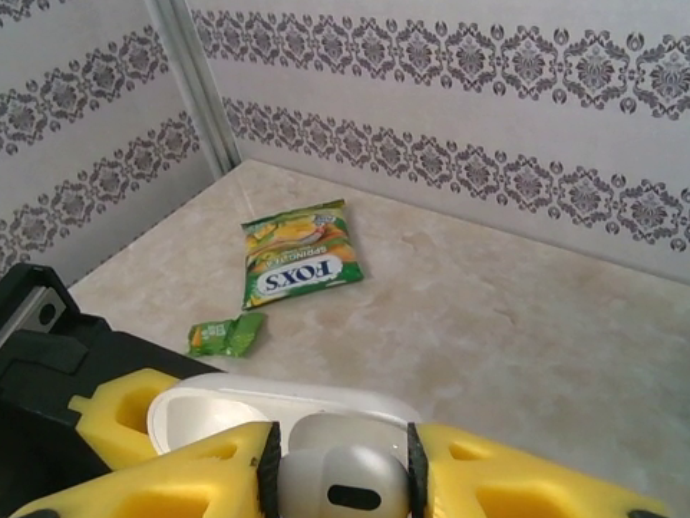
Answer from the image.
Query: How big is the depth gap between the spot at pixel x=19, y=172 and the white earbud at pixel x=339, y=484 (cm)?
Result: About 61.6 cm
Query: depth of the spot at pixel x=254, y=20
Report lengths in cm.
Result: About 70.7 cm
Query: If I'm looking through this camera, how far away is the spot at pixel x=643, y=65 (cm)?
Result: About 44.9 cm
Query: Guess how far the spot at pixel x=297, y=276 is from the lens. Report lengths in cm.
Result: About 63.2 cm
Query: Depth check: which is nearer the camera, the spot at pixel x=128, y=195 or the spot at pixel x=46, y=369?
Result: The spot at pixel x=46, y=369
